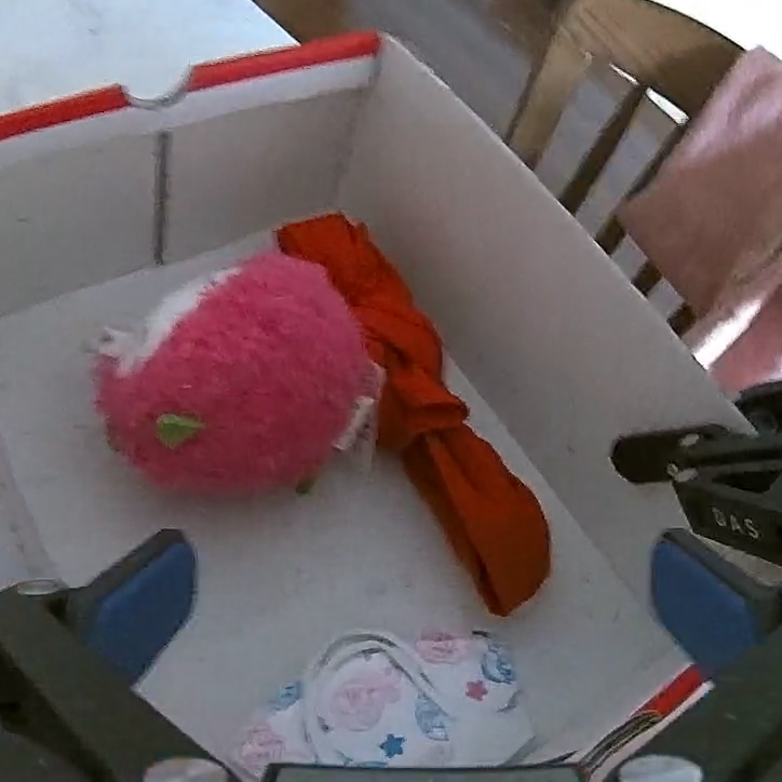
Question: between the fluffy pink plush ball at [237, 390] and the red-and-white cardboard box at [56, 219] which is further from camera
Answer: The red-and-white cardboard box.

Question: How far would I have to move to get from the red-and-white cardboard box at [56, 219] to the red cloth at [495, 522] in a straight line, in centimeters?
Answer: 20.8 cm.

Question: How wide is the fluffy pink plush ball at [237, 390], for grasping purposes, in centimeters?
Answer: 9.3 cm.

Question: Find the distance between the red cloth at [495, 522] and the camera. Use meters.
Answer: 0.291 m.

